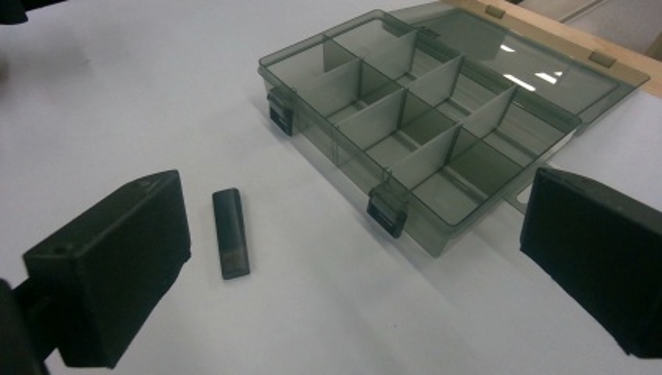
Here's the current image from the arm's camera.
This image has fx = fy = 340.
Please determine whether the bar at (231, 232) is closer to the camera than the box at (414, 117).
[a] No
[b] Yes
b
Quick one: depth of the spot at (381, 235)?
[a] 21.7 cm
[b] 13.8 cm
a
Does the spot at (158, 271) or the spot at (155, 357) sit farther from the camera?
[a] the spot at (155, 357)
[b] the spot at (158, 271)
a
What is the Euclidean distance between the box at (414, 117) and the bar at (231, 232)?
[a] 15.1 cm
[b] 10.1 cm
a
